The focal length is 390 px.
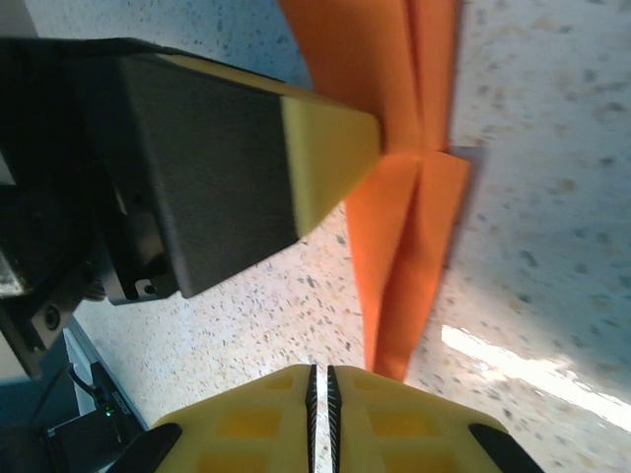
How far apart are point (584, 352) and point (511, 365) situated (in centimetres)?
1.9

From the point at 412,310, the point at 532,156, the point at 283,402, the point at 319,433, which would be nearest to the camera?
the point at 283,402

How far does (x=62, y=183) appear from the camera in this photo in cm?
8.7

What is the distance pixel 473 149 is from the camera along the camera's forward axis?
100 millimetres

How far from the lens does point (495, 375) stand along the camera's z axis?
10.8cm

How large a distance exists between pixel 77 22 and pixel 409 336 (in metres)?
0.343

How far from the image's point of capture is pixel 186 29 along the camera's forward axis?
187mm

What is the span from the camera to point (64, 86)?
8.7 centimetres

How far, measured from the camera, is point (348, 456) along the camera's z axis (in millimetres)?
55

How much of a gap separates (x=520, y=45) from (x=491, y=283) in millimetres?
58

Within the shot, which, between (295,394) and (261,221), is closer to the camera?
(295,394)

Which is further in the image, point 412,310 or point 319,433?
point 319,433

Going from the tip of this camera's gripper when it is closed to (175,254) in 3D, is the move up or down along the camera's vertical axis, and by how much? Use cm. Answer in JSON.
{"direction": "up", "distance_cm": 3.1}

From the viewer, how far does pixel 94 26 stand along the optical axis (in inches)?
10.86

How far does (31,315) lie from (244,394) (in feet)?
0.166

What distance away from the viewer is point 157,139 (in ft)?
0.248

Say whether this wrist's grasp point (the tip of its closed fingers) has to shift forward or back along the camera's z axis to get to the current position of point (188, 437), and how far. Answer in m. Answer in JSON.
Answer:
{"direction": "back", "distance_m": 0.034}

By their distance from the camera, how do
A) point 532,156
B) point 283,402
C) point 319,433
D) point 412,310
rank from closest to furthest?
point 283,402, point 532,156, point 412,310, point 319,433

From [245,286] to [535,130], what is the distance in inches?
5.76

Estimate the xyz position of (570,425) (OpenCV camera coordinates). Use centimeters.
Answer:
(6.4, 4.7, 9.6)

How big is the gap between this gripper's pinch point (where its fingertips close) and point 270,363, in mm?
108

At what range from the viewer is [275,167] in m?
0.088

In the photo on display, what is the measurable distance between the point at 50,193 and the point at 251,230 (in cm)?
4.4

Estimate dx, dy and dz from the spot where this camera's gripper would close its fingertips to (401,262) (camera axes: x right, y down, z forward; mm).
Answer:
(25, -28, 29)

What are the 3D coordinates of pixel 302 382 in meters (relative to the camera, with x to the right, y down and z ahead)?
(-0.003, 0.029, 0.078)

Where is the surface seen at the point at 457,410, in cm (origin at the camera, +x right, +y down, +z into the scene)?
(2.4, 3.0, 6.7)

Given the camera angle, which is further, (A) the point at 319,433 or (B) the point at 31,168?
(A) the point at 319,433
